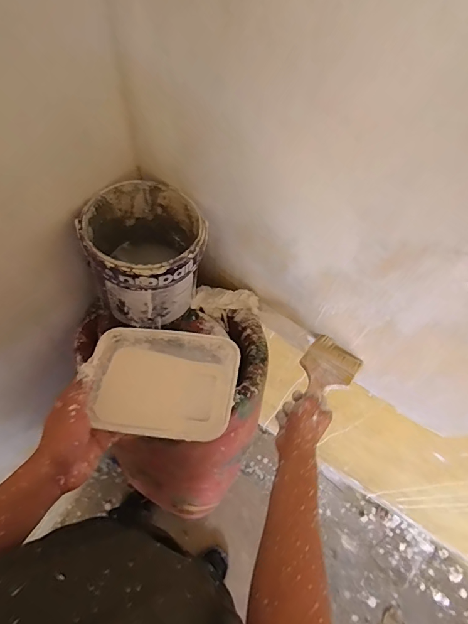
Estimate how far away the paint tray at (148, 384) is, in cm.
45.1
